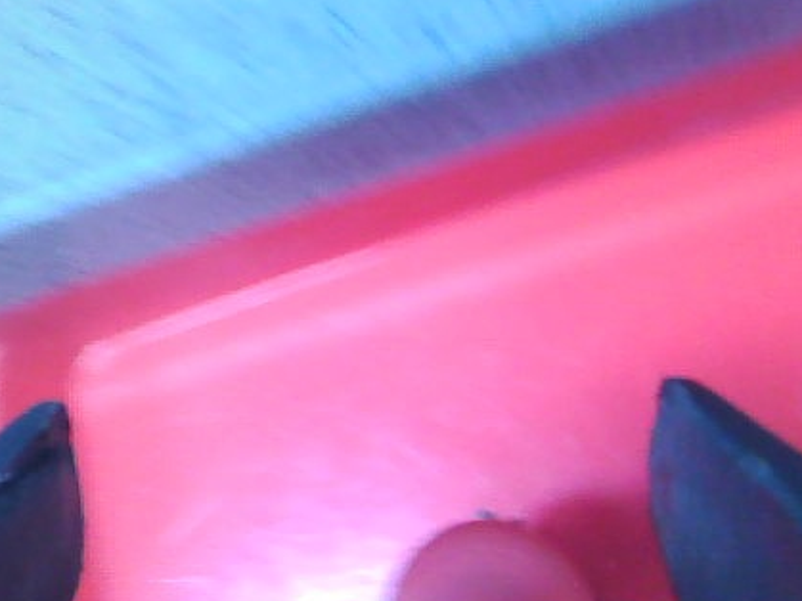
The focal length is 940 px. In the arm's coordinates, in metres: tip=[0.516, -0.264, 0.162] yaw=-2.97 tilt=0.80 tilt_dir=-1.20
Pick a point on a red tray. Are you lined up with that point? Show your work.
Red tray: pixel (303, 391)
Spot straight below the gripper: (446, 514)
Error right in the picture ≈ -0.048 m
Error up in the picture ≈ 0.041 m
Picture right, in the arm's axes = (cos(yaw), sin(yaw)) = (cos(-2.97), sin(-2.97)) = (-0.985, -0.171)
Picture up, in the arm's axes = (-sin(yaw), cos(yaw)) = (0.171, -0.985)
Move = error right × picture right + error up × picture up = -0.048 × (-0.985, -0.171) + 0.041 × (0.171, -0.985) = (0.054, -0.032) m
Target = tip + move = (0.516, -0.264) + (0.054, -0.032) = (0.570, -0.296) m
Length of the move = √(0.054² + (-0.032)²) = 0.063 m
Lined up (within 0.02 m)? 0.063 ≥ 0.02, so no
